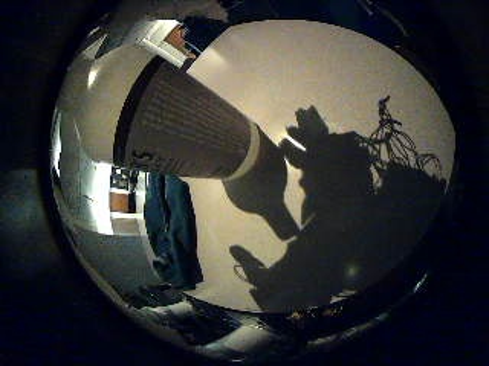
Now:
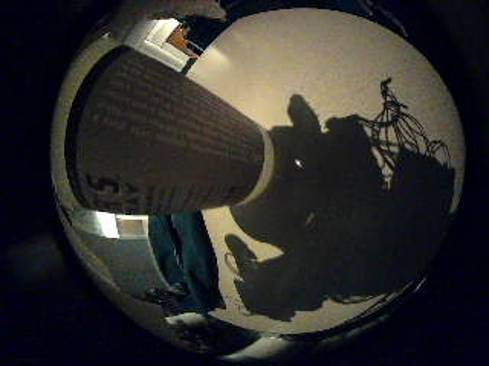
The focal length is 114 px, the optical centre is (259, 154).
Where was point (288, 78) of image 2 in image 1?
[250, 83]
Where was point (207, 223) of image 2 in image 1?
[192, 192]
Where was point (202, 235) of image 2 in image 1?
[187, 201]
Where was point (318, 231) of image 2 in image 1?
[257, 183]
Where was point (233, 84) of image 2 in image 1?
[216, 88]
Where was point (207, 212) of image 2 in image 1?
[192, 183]
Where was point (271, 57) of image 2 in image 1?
[244, 66]
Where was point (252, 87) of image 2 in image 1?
[228, 91]
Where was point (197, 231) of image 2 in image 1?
[183, 197]
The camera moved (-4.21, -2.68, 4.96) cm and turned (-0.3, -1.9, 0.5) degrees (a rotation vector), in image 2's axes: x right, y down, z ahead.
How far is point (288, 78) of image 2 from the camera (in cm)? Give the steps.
Same point in image 1: (250, 83)
Lens distortion: too large to triangulate
Depth ~ 11.1 cm
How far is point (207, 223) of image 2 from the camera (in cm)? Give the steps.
Same point in image 1: (192, 192)
Lens distortion: too large to triangulate
Depth ~ 13.1 cm
